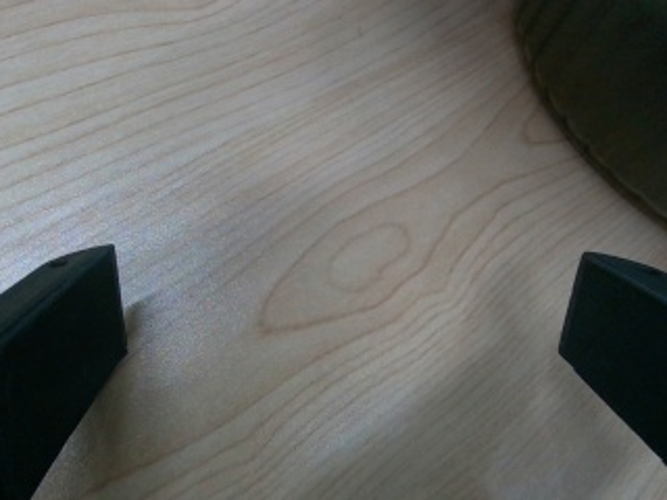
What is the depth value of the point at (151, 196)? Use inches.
4.3 in
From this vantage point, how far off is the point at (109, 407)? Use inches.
3.5 in
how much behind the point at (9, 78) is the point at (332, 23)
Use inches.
1.3 in
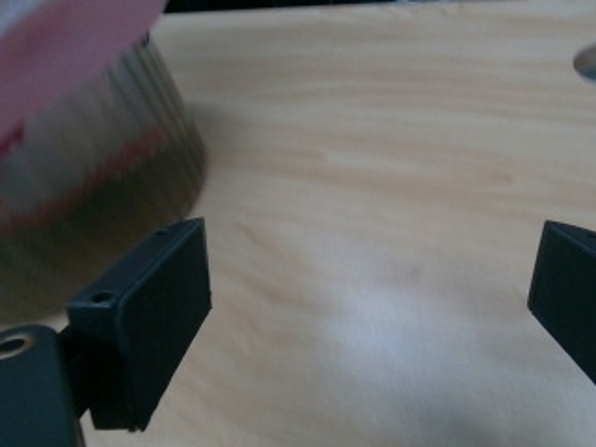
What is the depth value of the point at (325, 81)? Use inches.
11.2 in
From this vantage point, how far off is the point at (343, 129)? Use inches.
9.5 in
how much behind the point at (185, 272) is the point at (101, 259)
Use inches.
5.1 in
